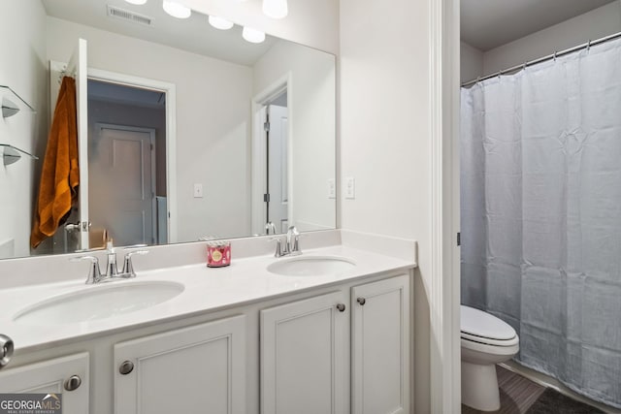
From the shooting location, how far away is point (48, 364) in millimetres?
646

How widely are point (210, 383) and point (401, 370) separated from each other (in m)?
0.82

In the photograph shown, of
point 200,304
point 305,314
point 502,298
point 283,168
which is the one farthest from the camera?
point 502,298

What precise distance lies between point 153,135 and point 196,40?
1.62 ft

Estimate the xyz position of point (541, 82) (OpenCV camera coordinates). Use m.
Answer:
(1.39, -0.75, 1.81)

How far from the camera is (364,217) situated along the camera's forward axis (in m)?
1.61

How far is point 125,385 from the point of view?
0.72m

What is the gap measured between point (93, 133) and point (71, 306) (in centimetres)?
64

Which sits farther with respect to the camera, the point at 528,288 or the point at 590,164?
the point at 528,288

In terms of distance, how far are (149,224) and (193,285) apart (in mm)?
407

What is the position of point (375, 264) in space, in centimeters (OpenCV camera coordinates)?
(28, 25, 130)

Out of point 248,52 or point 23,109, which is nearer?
point 23,109

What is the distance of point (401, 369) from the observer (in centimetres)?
127

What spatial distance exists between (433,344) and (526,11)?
2.28m

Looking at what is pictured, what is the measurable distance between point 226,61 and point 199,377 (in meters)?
1.35

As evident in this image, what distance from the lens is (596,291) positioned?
156 centimetres

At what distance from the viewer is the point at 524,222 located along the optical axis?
1.88 m

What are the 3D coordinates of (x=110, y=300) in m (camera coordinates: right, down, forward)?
(-0.69, 0.32, 1.03)

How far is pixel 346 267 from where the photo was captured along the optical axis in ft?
4.60

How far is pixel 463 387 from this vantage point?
5.30 feet

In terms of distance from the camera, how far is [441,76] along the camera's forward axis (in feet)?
3.93

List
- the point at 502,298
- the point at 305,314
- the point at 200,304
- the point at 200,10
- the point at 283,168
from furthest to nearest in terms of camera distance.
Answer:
the point at 502,298, the point at 283,168, the point at 200,10, the point at 305,314, the point at 200,304
